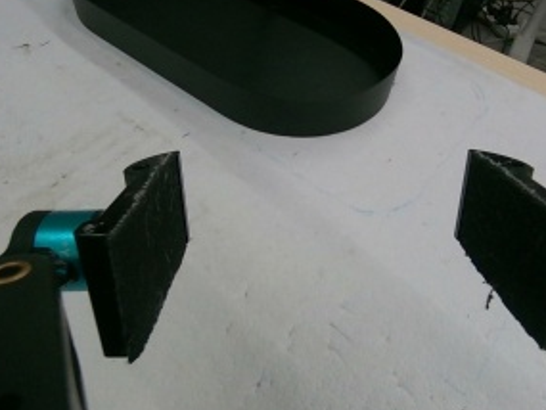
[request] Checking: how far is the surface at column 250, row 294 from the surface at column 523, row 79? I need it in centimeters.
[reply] 31.0 centimetres
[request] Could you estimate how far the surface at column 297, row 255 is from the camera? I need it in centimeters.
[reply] 21.7 centimetres
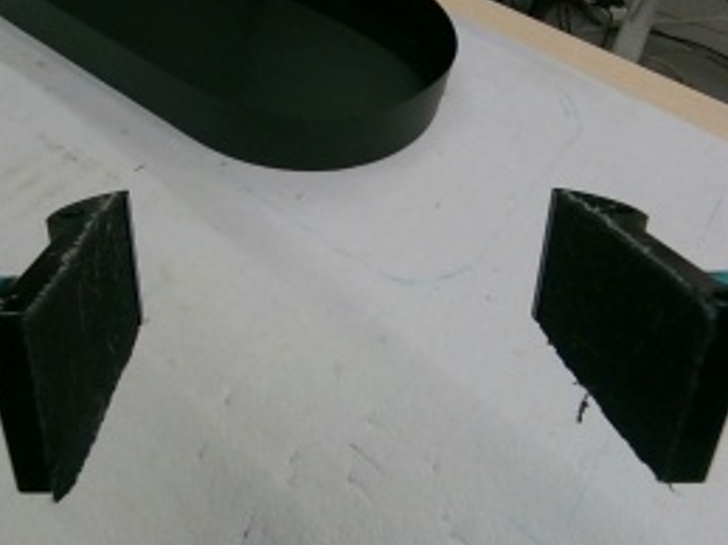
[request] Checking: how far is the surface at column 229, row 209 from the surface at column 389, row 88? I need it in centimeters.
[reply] 12.0 centimetres
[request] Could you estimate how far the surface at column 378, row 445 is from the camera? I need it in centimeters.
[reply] 19.8 centimetres
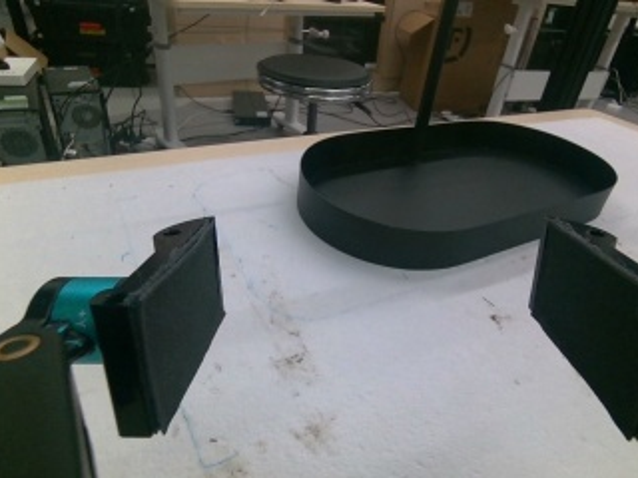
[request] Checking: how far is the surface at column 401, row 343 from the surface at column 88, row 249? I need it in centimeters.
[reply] 19.2 centimetres
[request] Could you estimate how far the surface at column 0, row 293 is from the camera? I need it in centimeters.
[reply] 23.1 centimetres
